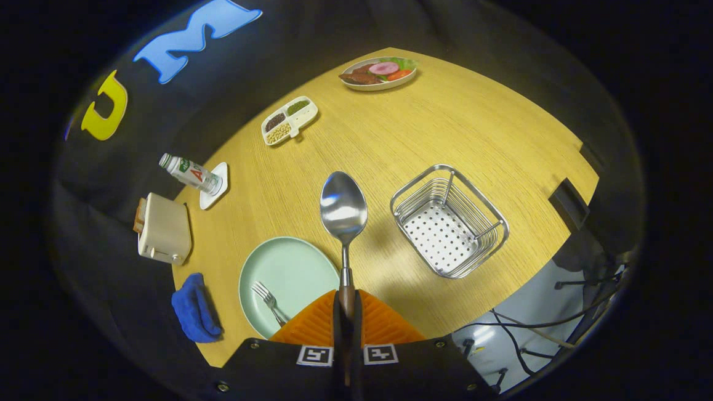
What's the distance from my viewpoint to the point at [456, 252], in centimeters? 22
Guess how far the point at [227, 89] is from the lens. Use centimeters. 47
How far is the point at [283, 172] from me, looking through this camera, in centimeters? 41
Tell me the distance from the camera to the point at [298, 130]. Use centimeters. 44
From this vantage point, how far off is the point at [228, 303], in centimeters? 29
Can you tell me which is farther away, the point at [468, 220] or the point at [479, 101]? point at [479, 101]
